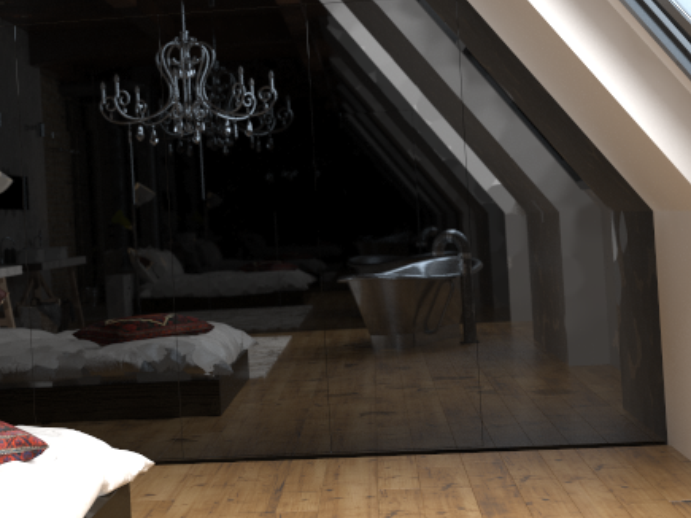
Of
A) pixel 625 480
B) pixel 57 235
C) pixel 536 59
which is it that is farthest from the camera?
pixel 57 235

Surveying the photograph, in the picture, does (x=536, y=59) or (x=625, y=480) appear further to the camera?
(x=536, y=59)

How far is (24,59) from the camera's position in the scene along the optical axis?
6.25m

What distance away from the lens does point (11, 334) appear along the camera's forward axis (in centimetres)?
629

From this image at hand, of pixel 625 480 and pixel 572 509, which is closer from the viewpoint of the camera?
pixel 572 509

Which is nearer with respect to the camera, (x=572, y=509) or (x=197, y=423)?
(x=572, y=509)

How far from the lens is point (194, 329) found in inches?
247

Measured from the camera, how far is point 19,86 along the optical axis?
6251 millimetres

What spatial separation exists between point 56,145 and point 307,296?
1.32 m

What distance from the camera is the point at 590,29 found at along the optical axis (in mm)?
5114

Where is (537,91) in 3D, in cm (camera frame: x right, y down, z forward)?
(83, -73, 621)

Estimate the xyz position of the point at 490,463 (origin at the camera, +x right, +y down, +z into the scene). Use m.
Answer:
(0.59, 0.84, 5.94)

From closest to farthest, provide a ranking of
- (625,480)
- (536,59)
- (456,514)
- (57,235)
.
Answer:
(456,514) < (625,480) < (536,59) < (57,235)

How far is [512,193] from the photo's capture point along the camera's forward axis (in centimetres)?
622

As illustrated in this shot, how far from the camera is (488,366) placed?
6253 millimetres

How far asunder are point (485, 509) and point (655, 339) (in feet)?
5.09

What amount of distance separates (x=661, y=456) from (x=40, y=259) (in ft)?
9.17

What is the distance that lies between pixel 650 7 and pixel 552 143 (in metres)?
1.47

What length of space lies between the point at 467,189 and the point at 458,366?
77cm

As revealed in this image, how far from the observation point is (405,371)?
6.26m

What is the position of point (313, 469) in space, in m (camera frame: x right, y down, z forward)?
(-0.14, 0.88, 5.97)

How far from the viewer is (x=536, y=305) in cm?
624

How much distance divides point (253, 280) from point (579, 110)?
1.59 metres
